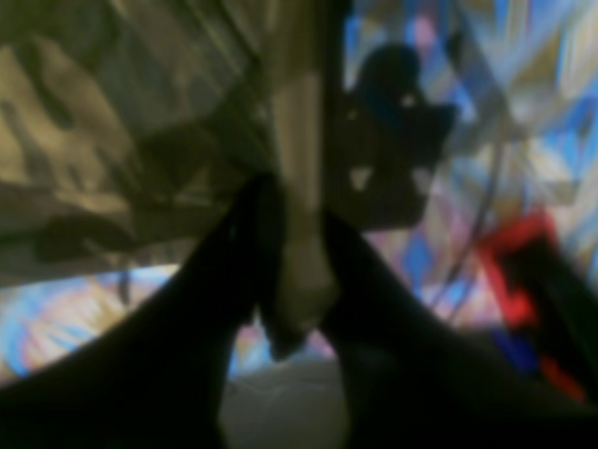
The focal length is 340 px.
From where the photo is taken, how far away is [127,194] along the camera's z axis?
0.099m

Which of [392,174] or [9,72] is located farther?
[392,174]

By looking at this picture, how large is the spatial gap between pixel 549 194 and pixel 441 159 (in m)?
0.050

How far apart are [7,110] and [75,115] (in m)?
0.017

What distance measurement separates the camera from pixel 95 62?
85 mm

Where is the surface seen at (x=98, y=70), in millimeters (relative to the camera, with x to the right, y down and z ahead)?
(-52, -40, 86)

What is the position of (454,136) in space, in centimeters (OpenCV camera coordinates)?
(5.1, -2.9, 11.3)

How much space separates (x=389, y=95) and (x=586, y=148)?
7.9 centimetres

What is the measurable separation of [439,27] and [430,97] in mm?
19

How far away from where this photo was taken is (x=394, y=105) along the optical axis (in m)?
0.104

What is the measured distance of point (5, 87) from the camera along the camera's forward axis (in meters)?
0.084

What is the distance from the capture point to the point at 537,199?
132 mm

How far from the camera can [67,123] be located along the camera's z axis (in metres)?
0.091

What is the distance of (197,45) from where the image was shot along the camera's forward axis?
84 mm

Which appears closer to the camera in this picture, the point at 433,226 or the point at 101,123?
the point at 101,123

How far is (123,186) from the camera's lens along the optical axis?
100mm

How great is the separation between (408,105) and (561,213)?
0.083m

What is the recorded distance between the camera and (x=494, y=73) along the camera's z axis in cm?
10.5

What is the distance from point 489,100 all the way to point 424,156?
25 millimetres

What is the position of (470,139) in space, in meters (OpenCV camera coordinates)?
(0.056, -0.028, 0.115)

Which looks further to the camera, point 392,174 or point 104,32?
point 392,174
